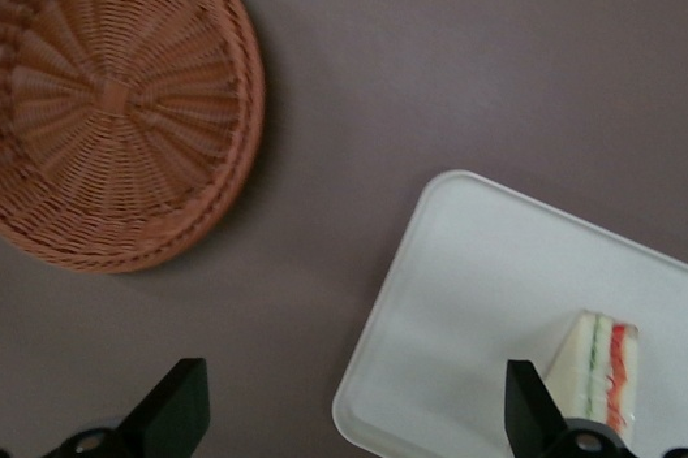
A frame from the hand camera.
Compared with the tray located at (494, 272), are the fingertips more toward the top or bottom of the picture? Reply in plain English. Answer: The fingertips are closer to the bottom edge than the tray located at (494, 272).
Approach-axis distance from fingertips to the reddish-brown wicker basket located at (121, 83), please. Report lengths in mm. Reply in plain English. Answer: Counting only the direction the gripper points, the reddish-brown wicker basket located at (121, 83) is ahead of the jaw tips by 302mm.
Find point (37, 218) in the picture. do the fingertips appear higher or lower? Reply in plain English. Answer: In the picture, the fingertips appear lower than point (37, 218).
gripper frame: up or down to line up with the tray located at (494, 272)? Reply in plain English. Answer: In gripper coordinates, the vertical direction toward the tray located at (494, 272) is down.
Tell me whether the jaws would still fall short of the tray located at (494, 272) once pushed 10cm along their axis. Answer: yes
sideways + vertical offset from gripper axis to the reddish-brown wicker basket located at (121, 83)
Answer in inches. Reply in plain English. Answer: The alignment correction needed for the reddish-brown wicker basket located at (121, 83) in gripper coordinates is 9.0in to the left and 4.3in up.
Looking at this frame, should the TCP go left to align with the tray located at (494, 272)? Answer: no
